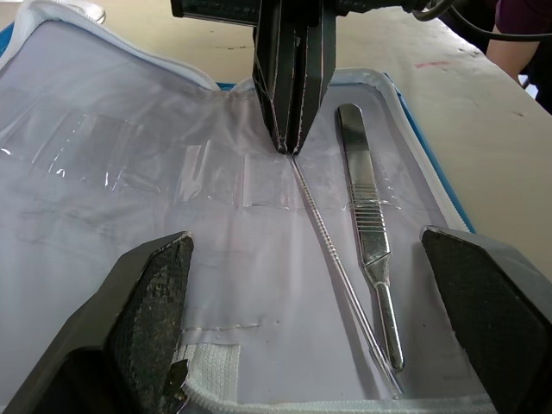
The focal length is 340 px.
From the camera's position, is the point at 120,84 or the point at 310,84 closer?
the point at 310,84

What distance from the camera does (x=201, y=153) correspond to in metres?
0.132

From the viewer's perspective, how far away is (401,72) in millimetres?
188

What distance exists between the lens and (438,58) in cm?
20.5

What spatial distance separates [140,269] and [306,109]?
0.082m

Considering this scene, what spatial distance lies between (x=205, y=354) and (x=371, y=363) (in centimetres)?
4.0

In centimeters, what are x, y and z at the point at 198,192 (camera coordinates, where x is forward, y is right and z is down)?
(11.7, -2.7, -0.5)

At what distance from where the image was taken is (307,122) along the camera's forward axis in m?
0.123

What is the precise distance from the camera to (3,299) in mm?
86

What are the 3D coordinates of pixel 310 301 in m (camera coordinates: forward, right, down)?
(0.091, 0.009, 0.026)

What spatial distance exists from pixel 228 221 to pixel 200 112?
6.3 centimetres

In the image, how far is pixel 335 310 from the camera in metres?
0.089

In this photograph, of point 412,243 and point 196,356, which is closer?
point 196,356

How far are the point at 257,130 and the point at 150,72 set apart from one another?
0.073 metres

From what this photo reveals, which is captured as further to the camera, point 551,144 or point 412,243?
point 551,144

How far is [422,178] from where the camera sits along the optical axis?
12.2 cm

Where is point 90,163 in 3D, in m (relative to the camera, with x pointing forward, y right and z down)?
(0.123, -0.068, -0.016)

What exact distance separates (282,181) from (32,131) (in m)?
0.101

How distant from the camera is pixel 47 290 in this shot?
0.292 ft

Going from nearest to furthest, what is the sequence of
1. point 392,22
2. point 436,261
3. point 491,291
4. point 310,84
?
point 491,291 → point 436,261 → point 310,84 → point 392,22

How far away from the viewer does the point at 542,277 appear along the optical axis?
6.4cm

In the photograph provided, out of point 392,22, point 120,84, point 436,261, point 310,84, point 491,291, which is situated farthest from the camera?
point 392,22

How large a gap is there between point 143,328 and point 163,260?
0.054 feet
